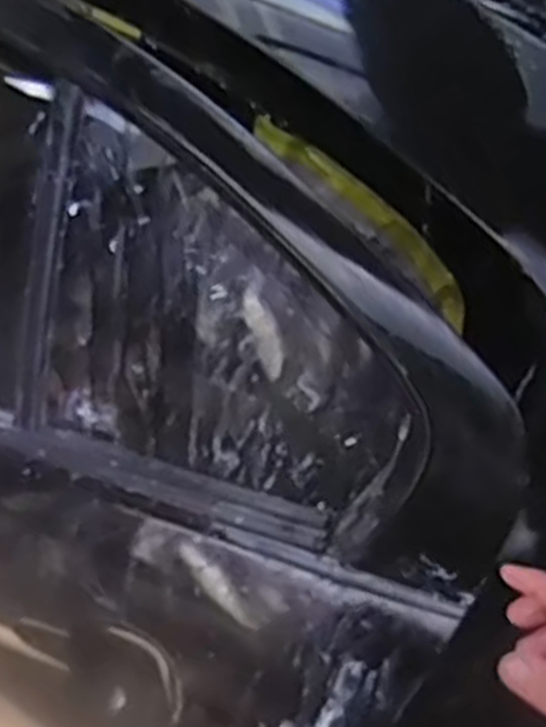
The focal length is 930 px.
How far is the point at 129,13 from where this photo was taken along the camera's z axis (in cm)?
71.7

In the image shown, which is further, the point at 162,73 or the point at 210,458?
the point at 210,458

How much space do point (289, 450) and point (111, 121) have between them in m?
0.26

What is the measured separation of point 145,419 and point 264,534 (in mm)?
121

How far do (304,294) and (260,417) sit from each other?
97 millimetres

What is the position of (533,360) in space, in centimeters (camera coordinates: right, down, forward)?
(18.9, -0.2, 67.9)

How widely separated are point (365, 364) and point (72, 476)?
0.26 metres

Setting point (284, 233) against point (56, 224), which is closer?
point (284, 233)

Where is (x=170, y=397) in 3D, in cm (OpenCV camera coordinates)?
(-7.4, 2.5, 67.3)

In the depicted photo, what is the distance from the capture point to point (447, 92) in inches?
29.15

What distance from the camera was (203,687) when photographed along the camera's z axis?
27.56 inches

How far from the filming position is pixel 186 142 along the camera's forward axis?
609 millimetres

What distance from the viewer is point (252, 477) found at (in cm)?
66.9

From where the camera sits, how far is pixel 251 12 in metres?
0.70

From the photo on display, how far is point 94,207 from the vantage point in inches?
25.85

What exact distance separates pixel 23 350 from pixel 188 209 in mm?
192

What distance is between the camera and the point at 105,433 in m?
0.71

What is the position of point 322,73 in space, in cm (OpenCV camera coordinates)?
(3.7, -21.6, 68.9)

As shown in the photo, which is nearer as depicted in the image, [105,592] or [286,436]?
[286,436]

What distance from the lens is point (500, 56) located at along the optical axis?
2.146ft

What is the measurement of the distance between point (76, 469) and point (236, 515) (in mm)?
140
